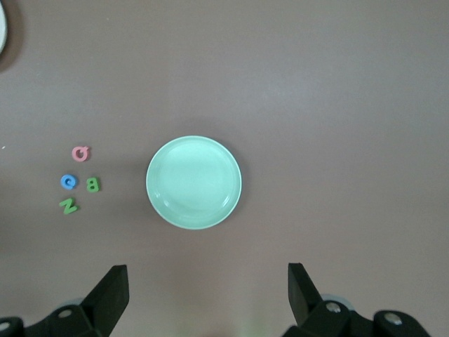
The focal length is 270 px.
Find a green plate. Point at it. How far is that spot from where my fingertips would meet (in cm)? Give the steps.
Where the fingertips would meet: pixel (208, 268), depth ≈ 16.4 cm
Green plate: pixel (193, 177), depth ≈ 58.3 cm
Ahead = object depth − fingertip depth = 58.3 − 16.4 = 41.9 cm
Right of the fingertips ≈ -5.8 cm
Down from the fingertips ≈ -4.3 cm
Distance = √(ahead² + right² + down²) = √(41.9² + (-5.8)² + (-4.3)²) = 42.5 cm
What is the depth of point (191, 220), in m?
0.59
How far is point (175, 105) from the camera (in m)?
0.56
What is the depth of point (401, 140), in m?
0.57
